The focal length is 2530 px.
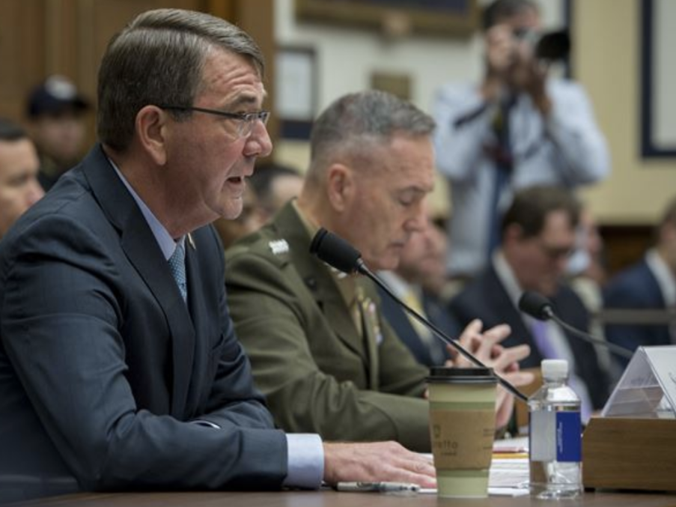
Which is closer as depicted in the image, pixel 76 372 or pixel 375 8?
pixel 76 372

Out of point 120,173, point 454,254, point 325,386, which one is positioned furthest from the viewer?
point 454,254

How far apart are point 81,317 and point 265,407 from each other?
0.77 metres

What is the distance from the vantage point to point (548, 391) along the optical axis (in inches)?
125

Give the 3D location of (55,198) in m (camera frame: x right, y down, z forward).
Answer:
(-0.38, -0.07, 3.37)

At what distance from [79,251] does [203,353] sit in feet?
1.13

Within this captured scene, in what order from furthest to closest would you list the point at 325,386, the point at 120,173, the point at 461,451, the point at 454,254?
1. the point at 454,254
2. the point at 325,386
3. the point at 120,173
4. the point at 461,451

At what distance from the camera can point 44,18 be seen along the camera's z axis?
8619 millimetres

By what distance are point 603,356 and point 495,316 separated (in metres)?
1.66

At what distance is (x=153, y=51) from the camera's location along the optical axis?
3.43 m

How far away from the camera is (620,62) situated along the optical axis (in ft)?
46.7

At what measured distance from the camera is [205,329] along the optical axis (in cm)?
352

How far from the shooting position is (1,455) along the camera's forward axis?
3254mm

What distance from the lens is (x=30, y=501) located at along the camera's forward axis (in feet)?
9.44

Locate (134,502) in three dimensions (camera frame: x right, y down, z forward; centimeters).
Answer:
(-23, 28, 285)

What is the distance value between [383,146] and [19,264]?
1714 millimetres

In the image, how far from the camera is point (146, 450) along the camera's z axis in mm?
3011

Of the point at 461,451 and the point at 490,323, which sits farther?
the point at 490,323

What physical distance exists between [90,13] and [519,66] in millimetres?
1497

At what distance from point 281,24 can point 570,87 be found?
4.78 feet

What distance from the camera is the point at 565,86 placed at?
9.45 metres

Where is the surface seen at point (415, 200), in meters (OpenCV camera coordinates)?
(0.15, -0.10, 4.89)
